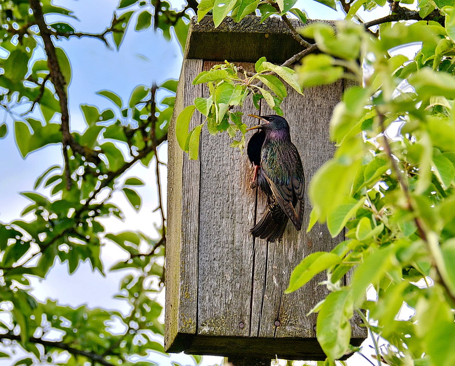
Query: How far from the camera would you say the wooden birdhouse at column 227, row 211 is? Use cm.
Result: 147.1 cm
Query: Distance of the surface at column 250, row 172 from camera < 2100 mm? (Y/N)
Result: Y
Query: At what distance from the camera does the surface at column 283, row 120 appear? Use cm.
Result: 150.3 cm
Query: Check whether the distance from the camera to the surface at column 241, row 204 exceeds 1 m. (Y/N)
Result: Y
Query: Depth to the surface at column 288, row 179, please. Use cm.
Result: 148.2 cm
